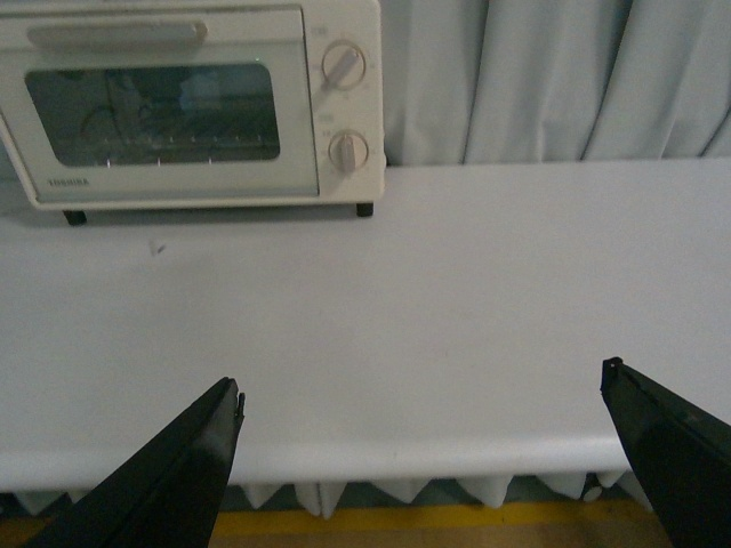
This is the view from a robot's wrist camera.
gripper lateral delta to the bar handle at pixel x=115, y=32 ... 231 millimeters left
the bar handle at pixel x=115, y=32 depth ... 399 millimeters
